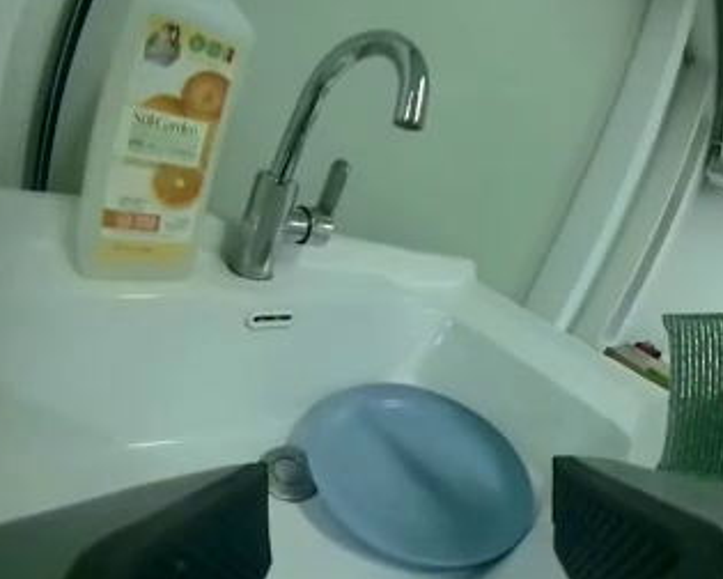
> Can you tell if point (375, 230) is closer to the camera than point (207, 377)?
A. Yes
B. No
B
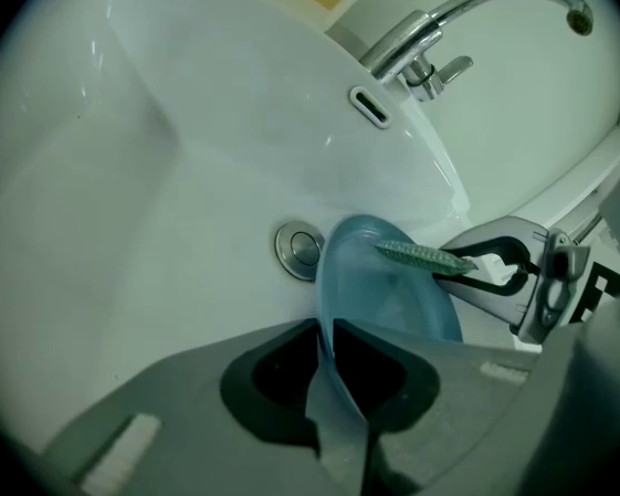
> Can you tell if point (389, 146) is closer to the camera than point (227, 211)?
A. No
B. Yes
A
